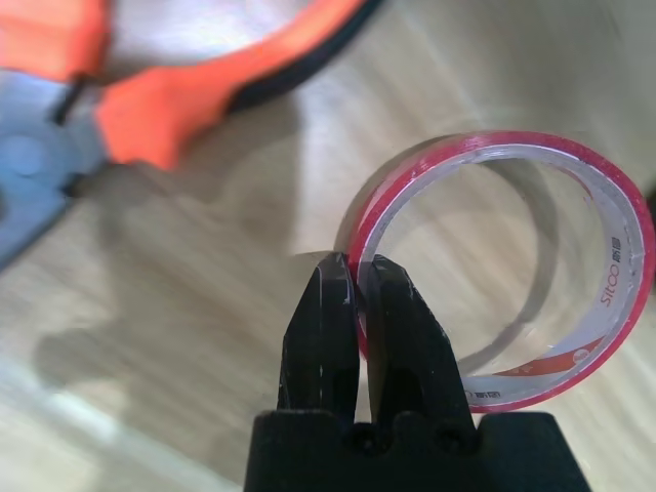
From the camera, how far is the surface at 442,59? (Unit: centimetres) 12.1 cm.
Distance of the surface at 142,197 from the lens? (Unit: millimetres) 106 mm.
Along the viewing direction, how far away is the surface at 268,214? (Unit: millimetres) 116 mm.
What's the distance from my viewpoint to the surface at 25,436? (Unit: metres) 0.110 m.
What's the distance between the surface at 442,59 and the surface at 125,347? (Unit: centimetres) 12.3 cm.
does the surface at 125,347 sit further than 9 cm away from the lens Yep.
